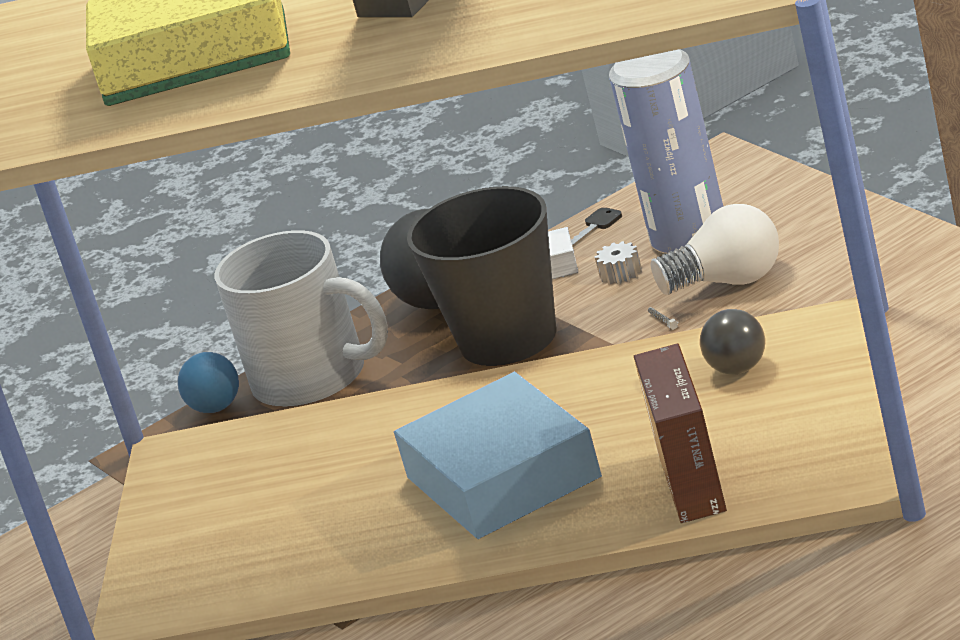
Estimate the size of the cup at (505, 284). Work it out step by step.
Real span ≈ 11.6 cm
Edge pixels: (462, 193), (538, 352)
Span in pixels = √((538 − 462)² + (352 − 193)²) = 176 px
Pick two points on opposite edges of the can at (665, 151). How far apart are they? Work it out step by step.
Real span ≈ 5.2 cm
Edge pixels: (630, 160), (708, 142)
Span in pixels = √((708 − 630)² + (160 − 142)²) = 80 px
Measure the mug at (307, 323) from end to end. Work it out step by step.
Real span ≈ 11.3 cm
Edge pixels: (278, 232), (331, 394)
Span in pixels = √((331 − 278)² + (394 − 232)²) = 170 px
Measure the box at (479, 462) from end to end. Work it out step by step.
Real span ≈ 10.1 cm
Edge pixels: (423, 491), (572, 416)
Span in pixels = √((572 − 423)² + (491 − 416)²) = 167 px
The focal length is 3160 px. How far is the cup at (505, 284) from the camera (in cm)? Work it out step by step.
Distance = focal length × real span ÷ span in pixels = 3160 × 11.6 ÷ 176 = 208.3 cm
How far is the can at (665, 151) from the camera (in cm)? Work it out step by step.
Distance = focal length × real span ÷ span in pixels = 3160 × 5.2 ÷ 80 = 205.4 cm
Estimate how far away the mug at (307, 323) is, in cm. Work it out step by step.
Distance = focal length × real span ÷ span in pixels = 3160 × 11.3 ÷ 170 = 210.0 cm
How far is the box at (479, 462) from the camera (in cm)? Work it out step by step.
Distance = focal length × real span ÷ span in pixels = 3160 × 10.1 ÷ 167 = 191.1 cm
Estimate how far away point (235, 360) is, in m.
3.987
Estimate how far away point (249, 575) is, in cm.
185.8
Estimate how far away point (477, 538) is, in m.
1.831
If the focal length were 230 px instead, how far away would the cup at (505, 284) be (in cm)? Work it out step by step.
Distance = focal length × real span ÷ span in pixels = 230 × 11.6 ÷ 176 = 15.2 cm
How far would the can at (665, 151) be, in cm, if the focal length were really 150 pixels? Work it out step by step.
Distance = focal length × real span ÷ span in pixels = 150 × 5.2 ÷ 80 = 9.8 cm
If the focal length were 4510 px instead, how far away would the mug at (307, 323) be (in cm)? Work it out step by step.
Distance = focal length × real span ÷ span in pixels = 4510 × 11.3 ÷ 170 = 299.8 cm
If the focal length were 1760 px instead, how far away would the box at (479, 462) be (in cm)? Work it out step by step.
Distance = focal length × real span ÷ span in pixels = 1760 × 10.1 ÷ 167 = 106.4 cm
